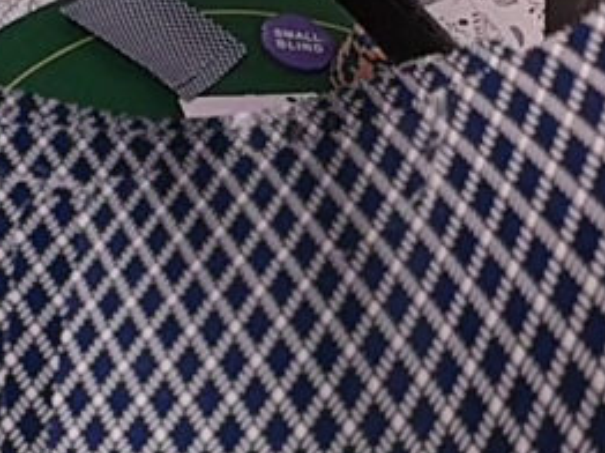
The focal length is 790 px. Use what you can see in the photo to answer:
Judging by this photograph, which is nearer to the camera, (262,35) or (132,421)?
(132,421)

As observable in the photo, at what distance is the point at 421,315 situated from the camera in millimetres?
62

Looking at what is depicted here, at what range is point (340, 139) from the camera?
69 millimetres

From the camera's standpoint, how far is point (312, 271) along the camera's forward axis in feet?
0.22

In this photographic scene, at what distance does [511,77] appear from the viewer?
0.205 ft

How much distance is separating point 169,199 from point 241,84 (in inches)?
14.89

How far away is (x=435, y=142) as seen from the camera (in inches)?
2.55

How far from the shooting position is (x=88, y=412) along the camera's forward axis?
66 mm

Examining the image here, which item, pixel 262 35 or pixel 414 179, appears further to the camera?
pixel 262 35

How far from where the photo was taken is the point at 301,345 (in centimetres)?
6.5

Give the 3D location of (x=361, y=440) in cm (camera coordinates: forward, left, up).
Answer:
(6.1, -0.5, -1.7)

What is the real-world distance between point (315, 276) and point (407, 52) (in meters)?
0.08

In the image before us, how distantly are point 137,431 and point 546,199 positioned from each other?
0.04 meters

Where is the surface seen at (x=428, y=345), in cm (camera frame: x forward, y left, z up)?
(6.1, -1.0, -0.9)

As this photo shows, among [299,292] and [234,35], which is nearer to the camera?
[299,292]

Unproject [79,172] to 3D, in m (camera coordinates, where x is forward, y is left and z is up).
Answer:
(0.074, 0.022, 0.005)

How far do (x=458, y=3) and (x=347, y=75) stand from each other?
0.529ft

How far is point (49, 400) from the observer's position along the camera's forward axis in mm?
66

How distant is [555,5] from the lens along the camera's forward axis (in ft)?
0.39
